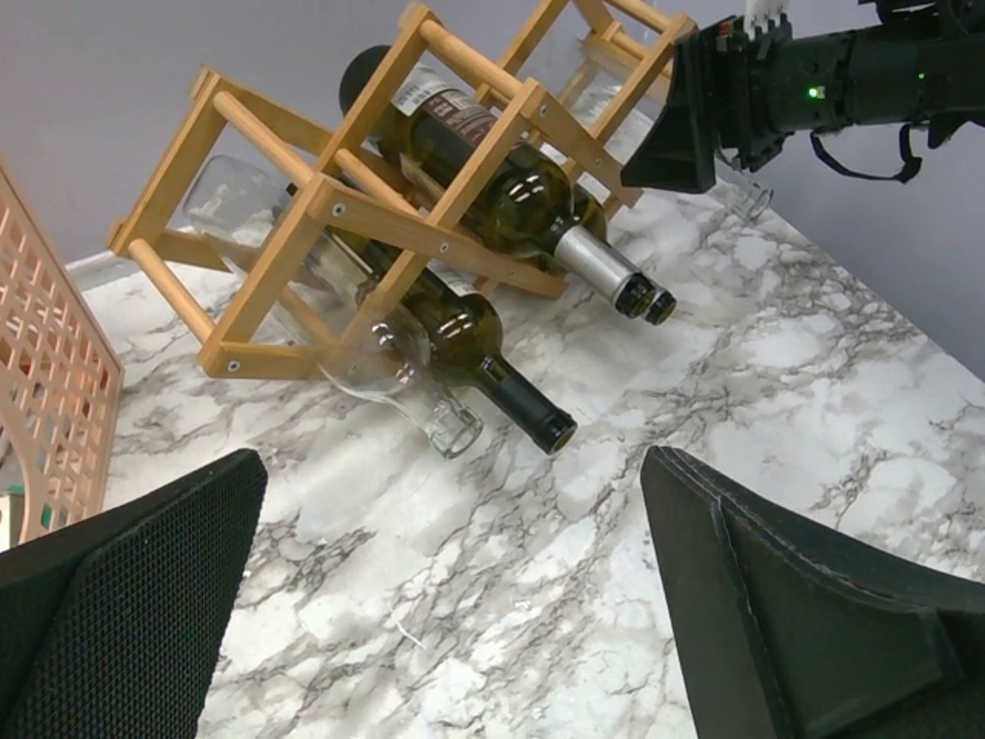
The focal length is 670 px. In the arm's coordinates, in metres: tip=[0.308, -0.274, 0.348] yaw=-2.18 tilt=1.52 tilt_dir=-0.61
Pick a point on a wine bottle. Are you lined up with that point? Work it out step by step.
Wine bottle: pixel (530, 216)
Where the gripper would land if it went straight down: (411, 728)
Error right in the picture ≈ 0.057 m
Error up in the picture ≈ 0.281 m
Picture right, in the arm's axes = (cos(yaw), sin(yaw)) = (cos(-2.18), sin(-2.18)) = (-0.572, -0.820)
Picture up, in the arm's axes = (-sin(yaw), cos(yaw)) = (0.820, -0.572)
Move = error right · picture right + error up · picture up = 0.057 · (-0.572, -0.820) + 0.281 · (0.820, -0.572) = (0.198, -0.207) m
Target = tip + move = (0.308, -0.274) + (0.198, -0.207) = (0.506, -0.481) m
Length of the move = √(0.198² + (-0.207)²) = 0.286 m
Lined up (within 0.02 m)? 0.286 ≥ 0.02, so no
